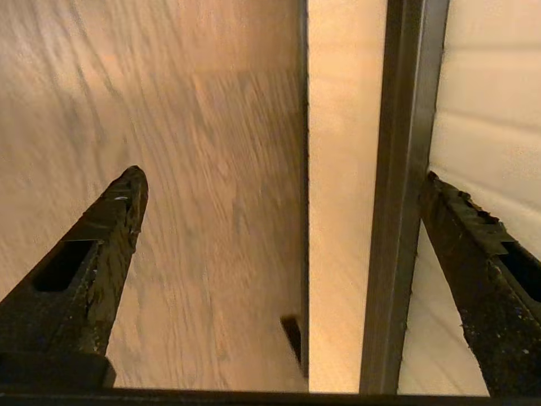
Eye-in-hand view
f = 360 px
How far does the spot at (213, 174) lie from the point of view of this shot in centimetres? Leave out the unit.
41.0

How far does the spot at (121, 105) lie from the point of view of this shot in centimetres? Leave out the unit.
35.8

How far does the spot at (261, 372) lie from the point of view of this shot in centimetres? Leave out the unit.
53.6

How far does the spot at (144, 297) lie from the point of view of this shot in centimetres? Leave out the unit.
44.3

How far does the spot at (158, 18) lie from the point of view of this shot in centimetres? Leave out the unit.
34.1

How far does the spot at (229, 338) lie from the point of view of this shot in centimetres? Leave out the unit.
50.0

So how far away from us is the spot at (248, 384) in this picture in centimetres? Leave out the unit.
53.8

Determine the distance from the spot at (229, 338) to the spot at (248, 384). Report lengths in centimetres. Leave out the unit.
9.4

